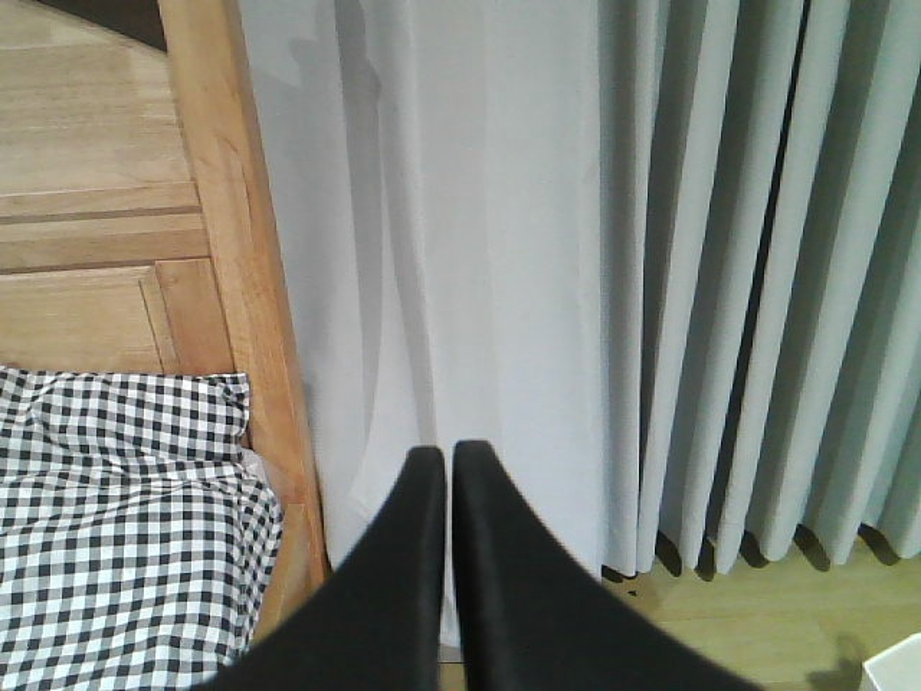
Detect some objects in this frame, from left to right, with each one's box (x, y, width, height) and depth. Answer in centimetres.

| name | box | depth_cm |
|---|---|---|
| wooden bed frame | [0, 0, 328, 638] | 77.5 |
| black white checkered bedsheet | [0, 366, 281, 324] | 67.5 |
| white sheer curtain | [242, 0, 679, 574] | 103.6 |
| white object | [242, 448, 33, 46] | 86.6 |

